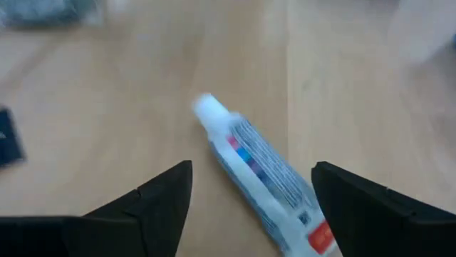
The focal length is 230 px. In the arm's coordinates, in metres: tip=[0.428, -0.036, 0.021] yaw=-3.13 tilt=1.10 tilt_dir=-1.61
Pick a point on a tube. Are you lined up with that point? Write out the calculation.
Tube: at (260, 172)
Going straight down, the gripper lands at: (249, 175)
Gap right in the picture: about 0.005 m
Gap up in the picture: about 0.001 m
Picture right, in the arm's axes = (cos(yaw), sin(yaw)) = (cos(-3.13), sin(-3.13)) = (-1.000, -0.012)
Picture up, in the arm's axes = (-sin(yaw), cos(yaw)) = (0.012, -1.000)
Move = gap right * picture right + gap up * picture up = 0.005 * (-1.000, -0.012) + 0.001 * (0.012, -1.000) = (-0.005, -0.001) m
New position = tip + move = (0.428, -0.036) + (-0.005, -0.001) = (0.423, -0.037) m
Distance to move = sqrt((-0.005)^2 + (-0.001)^2) = 0.005 m
Lined up (within 0.02 m)? 0.005 < 0.02, so yes
